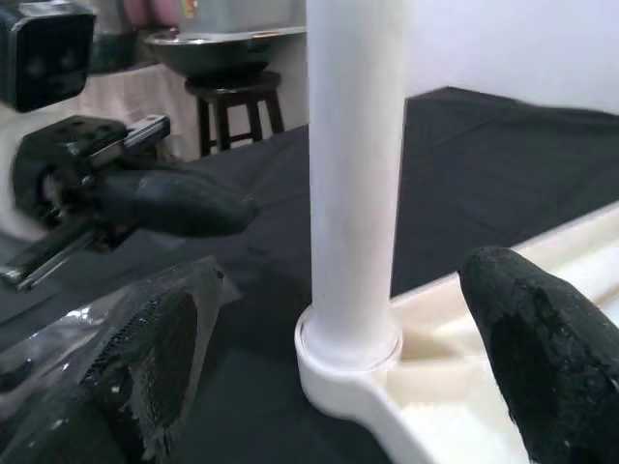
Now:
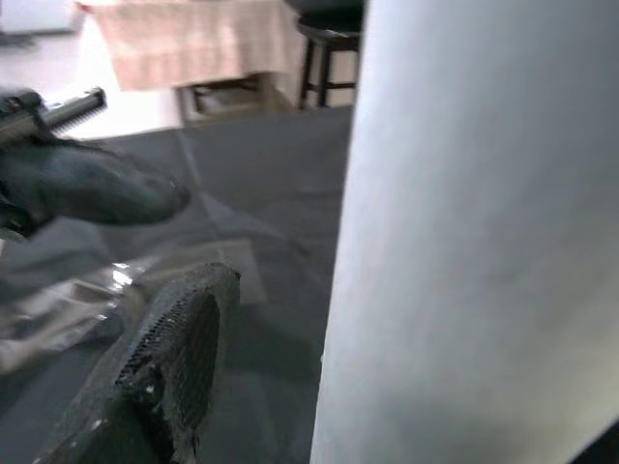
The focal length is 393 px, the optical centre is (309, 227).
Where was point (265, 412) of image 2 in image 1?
[271, 365]
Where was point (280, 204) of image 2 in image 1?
hidden
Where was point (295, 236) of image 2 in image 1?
[250, 243]
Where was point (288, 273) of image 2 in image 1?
[254, 270]
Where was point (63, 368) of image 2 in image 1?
hidden
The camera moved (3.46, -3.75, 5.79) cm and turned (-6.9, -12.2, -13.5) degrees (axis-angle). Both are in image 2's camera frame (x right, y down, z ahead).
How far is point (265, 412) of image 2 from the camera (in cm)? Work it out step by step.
Match in image 1: (271, 365)
Lens distortion: small
With the camera's turn undone = (271, 365) rotated by (6.9, 12.2, 13.5) degrees = (330, 311)
Parallax in y = 311 - 412 = -101 px
Pixels from centre = 311 - 227 = 84 px
Depth = (focal length * move down - pixels from centre * move ahead) / parallax = (393 * (-3.75) - 84 * 5.79) / (-101) = (-1473.75 - 486.36) / (-101) = -1960.11 / (-101) = 19.4 cm
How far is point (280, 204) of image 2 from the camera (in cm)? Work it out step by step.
Match in image 1: hidden, so can't triangulate
Estimated depth ≈ 31.8 cm
